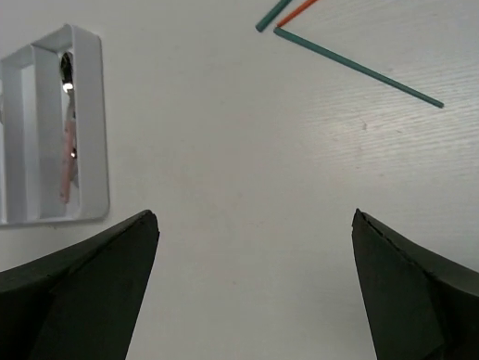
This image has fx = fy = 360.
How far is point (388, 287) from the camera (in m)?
0.10
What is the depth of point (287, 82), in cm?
38.1
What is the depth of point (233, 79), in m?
0.41
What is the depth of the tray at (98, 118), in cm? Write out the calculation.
Physical span ≈ 26.7 cm
Opposite edges: (33, 42), (42, 223)
Span in pixels = √((42 − 33)² + (223 − 42)²) = 181 px
Depth = focal length × physical span ÷ span in pixels = 360 × 26.7 ÷ 181 = 53.1 cm
